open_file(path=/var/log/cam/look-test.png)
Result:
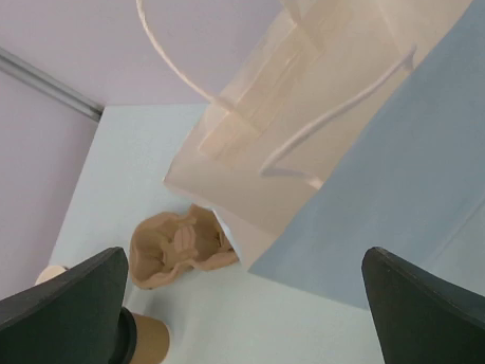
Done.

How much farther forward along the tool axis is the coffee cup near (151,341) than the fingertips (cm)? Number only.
12.9

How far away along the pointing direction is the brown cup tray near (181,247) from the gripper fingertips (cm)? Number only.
23.6

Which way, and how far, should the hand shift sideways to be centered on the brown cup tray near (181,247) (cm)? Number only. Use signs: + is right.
-8.9

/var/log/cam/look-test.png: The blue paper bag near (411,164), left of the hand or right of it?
right

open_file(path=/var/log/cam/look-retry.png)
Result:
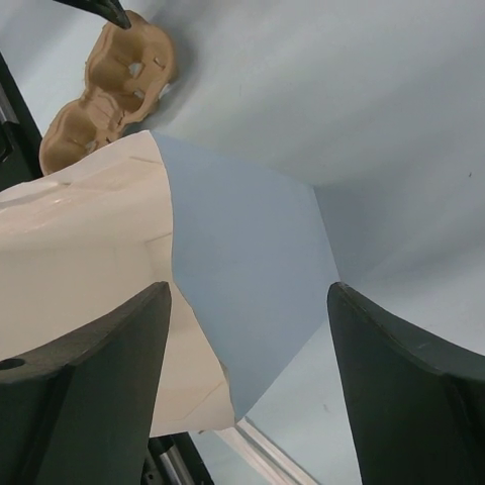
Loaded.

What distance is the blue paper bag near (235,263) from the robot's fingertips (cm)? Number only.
3.3

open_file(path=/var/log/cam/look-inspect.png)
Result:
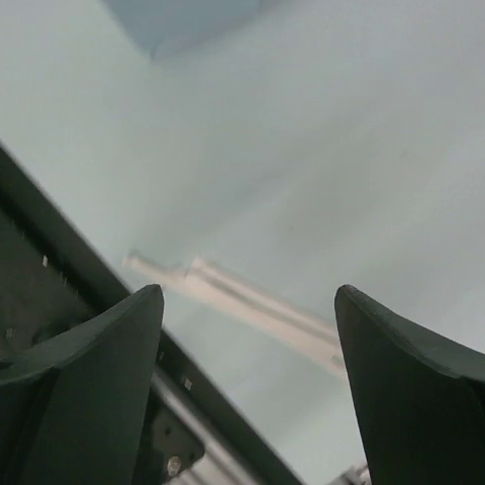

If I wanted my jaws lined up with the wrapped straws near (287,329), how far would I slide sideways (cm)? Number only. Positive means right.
+4.0

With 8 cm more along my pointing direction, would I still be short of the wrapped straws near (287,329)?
yes

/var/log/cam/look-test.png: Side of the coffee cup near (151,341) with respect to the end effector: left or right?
left

